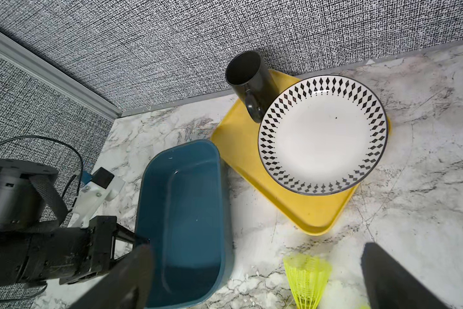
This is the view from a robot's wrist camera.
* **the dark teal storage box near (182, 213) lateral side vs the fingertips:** left
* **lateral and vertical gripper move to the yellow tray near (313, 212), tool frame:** right by 90mm, then down by 164mm
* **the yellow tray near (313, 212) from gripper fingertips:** 269mm
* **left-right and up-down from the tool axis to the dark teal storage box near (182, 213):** left by 148mm, then down by 234mm
